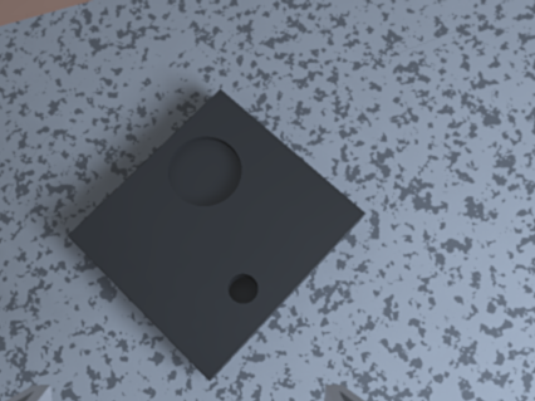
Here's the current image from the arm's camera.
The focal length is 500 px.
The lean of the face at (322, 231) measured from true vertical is 90 deg.
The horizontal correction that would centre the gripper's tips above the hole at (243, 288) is 41 millimeters.
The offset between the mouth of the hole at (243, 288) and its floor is 12 millimeters.
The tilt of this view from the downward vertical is 17 deg.
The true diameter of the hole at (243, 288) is 12 millimeters.
